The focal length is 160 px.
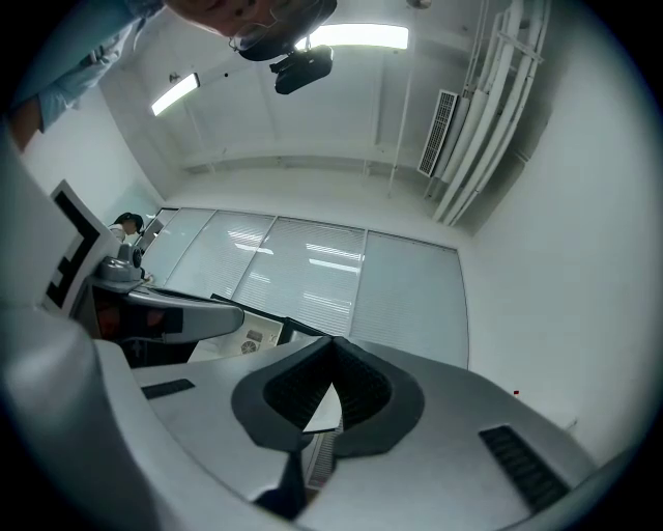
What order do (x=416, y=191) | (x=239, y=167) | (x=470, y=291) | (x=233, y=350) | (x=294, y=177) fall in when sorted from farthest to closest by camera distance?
1. (x=239, y=167)
2. (x=294, y=177)
3. (x=416, y=191)
4. (x=470, y=291)
5. (x=233, y=350)

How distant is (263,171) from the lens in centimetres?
245.6

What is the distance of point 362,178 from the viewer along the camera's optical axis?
2200mm

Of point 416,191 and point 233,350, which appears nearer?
point 233,350

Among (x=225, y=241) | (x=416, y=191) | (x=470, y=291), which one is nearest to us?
(x=470, y=291)

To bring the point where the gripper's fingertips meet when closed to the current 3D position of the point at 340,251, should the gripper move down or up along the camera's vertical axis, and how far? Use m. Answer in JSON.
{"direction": "up", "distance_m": 0.135}

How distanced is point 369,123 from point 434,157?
3.043 ft

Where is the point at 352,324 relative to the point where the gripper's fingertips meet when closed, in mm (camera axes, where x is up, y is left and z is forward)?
(-465, -159, 1090)

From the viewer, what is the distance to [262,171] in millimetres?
2466

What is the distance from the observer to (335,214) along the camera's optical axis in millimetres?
1824

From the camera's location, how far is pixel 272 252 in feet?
5.170

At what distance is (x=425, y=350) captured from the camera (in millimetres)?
1050

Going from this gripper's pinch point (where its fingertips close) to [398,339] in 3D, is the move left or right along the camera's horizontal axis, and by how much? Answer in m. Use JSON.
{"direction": "right", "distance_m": 0.519}

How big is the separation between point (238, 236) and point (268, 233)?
0.394 m

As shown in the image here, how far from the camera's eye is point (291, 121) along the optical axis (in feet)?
5.602

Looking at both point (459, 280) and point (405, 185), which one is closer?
point (459, 280)

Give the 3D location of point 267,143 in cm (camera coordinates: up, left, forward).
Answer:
(182.0, 103.6, 202.0)

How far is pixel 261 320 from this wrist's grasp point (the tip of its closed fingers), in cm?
74.4

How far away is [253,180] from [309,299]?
2261 mm

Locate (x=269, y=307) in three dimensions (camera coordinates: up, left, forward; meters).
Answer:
(-0.417, 0.556, 1.274)

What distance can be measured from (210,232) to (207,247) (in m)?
0.253

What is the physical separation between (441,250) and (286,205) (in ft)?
6.415

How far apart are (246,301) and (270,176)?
6.804ft

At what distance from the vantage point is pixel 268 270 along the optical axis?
4.808 feet

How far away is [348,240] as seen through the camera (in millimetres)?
1637

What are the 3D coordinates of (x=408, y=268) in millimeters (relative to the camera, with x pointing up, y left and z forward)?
(-83, -731, 1441)
